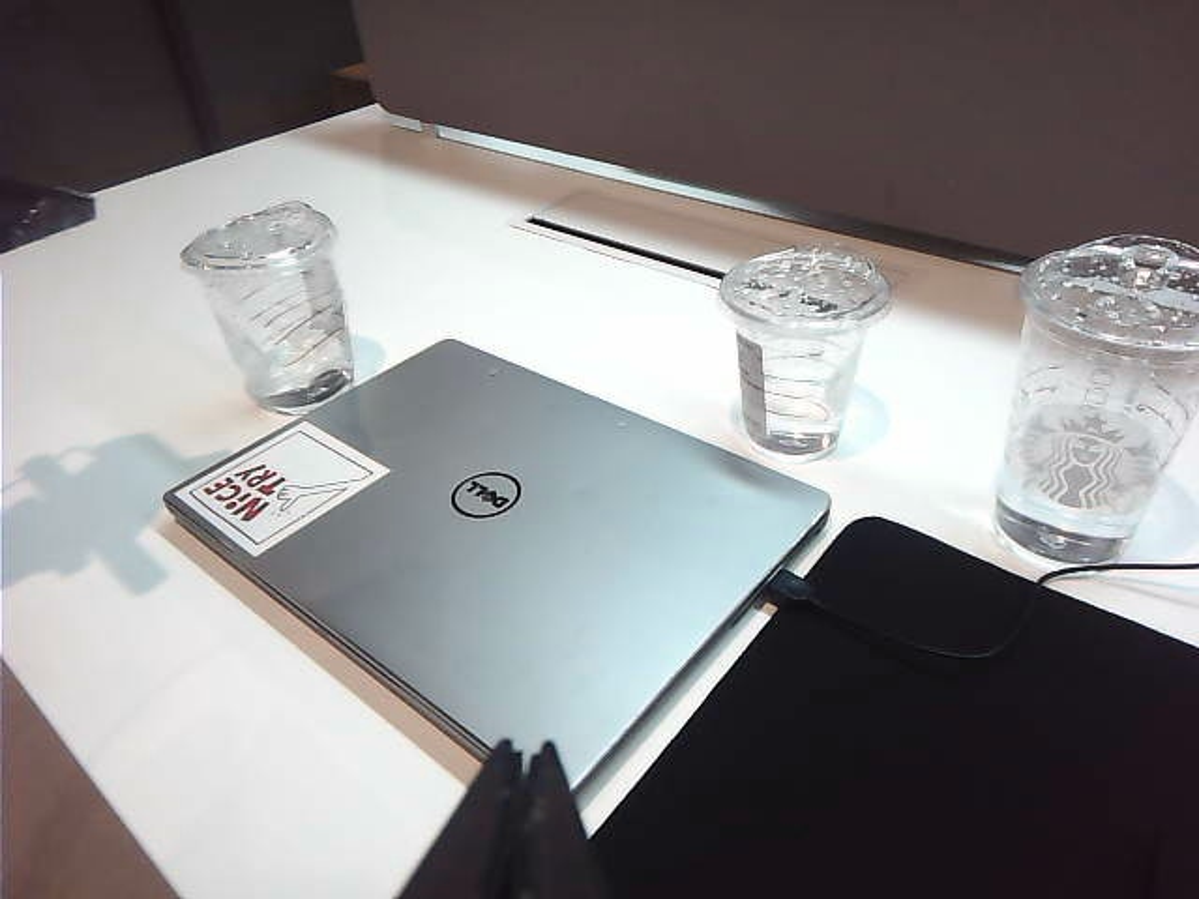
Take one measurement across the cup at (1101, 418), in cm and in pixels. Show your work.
Physical size ≈ 16.2 cm
Edges: (1085, 562), (1122, 236)
Size in the image = √((1122 - 1085)² + (562 - 236)²) = 328 px
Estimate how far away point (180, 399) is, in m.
0.630
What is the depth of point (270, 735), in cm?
38.9
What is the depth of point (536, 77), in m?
0.940
